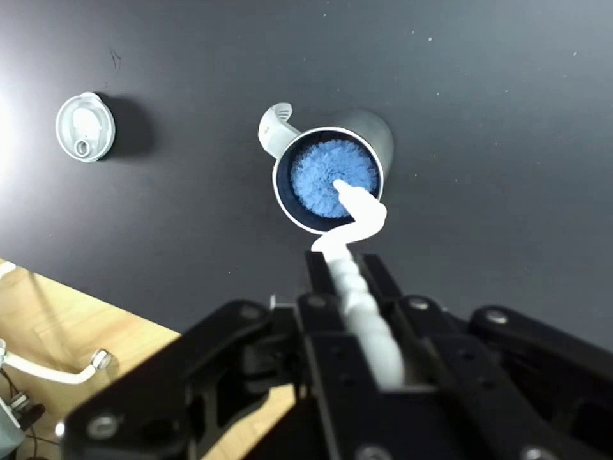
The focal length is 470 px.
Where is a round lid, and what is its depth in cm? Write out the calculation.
Position in the image: (84, 125)
Edges: (66, 101), (103, 154)
Apparent size = √((103 - 66)² + (154 - 101)²) = 65 px
Actual size ≈ 9.0 cm
Depth = focal length · actual size / apparent size = 470 · 9.0 / 65 = 65.1 cm
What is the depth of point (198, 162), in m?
0.637
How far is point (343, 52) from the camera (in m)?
0.550
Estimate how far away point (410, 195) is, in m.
0.574
